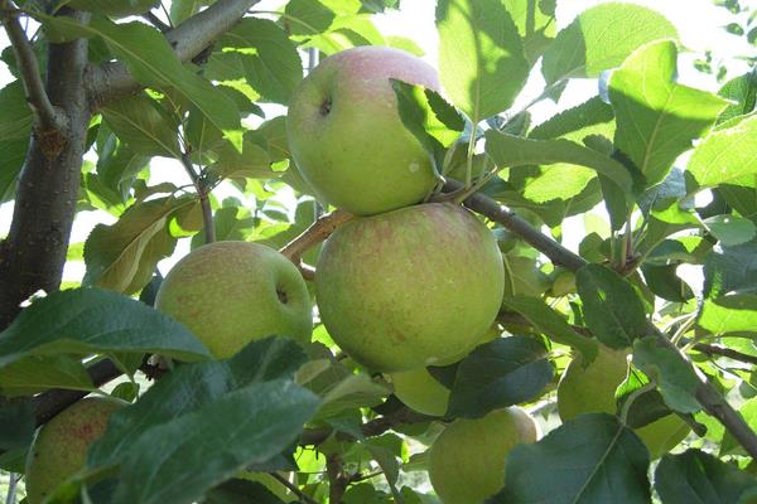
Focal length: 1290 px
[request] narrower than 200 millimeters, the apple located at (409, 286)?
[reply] yes
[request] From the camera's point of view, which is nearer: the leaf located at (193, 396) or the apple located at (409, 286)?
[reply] leaf
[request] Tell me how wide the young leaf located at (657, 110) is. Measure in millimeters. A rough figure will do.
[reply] 44
